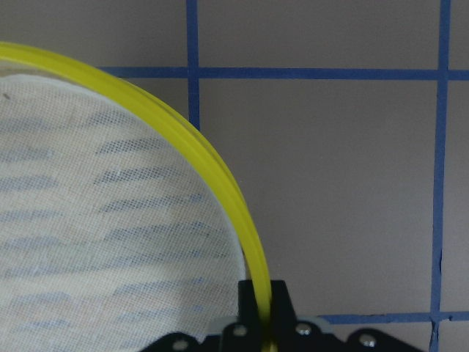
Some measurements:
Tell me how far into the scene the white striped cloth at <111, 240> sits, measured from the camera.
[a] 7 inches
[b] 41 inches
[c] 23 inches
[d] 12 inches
[a]
